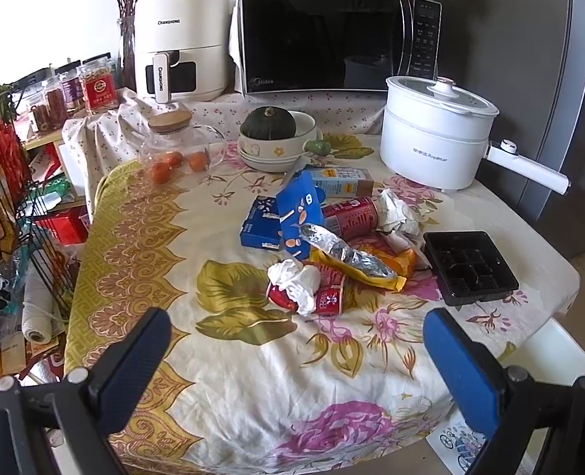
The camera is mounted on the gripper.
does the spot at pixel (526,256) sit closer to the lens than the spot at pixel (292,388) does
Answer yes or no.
No

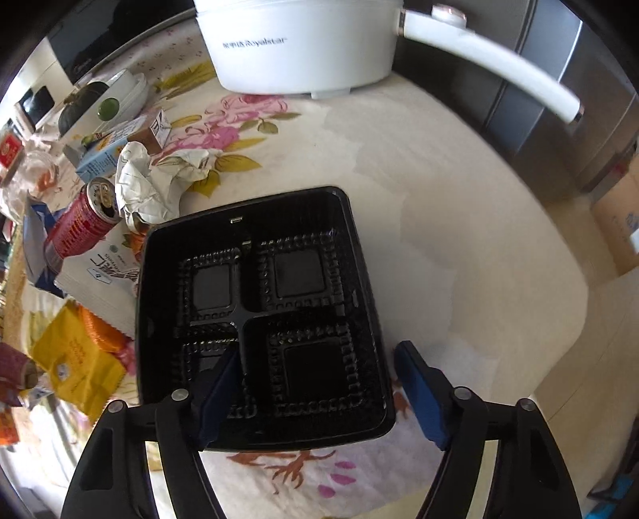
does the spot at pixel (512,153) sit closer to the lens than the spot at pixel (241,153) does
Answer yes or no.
No

